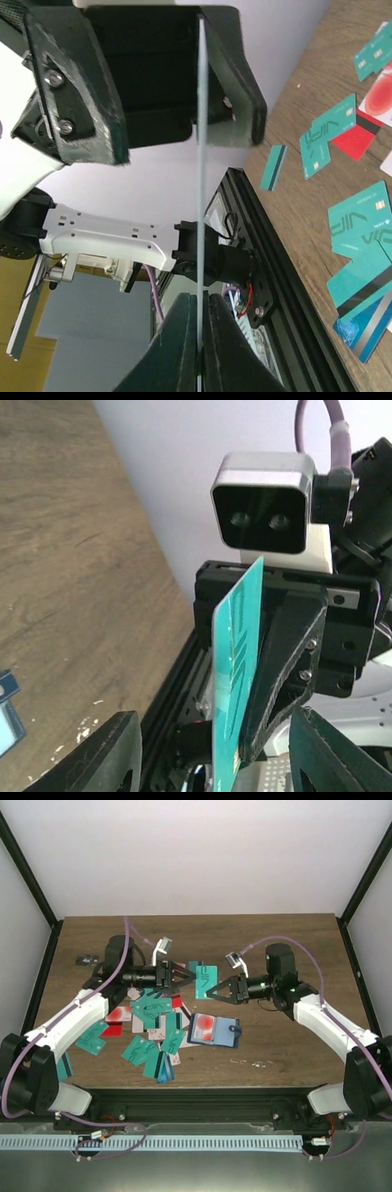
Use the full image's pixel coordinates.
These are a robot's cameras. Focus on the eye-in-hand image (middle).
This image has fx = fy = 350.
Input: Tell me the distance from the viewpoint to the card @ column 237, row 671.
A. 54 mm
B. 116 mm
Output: B
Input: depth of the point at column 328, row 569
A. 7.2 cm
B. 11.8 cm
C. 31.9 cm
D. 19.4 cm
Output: D
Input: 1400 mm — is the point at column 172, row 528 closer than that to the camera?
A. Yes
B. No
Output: A
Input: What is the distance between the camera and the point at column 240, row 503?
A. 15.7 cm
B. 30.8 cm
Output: A
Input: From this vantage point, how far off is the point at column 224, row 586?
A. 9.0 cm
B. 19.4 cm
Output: B
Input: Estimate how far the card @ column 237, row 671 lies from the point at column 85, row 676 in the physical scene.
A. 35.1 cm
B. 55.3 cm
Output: A
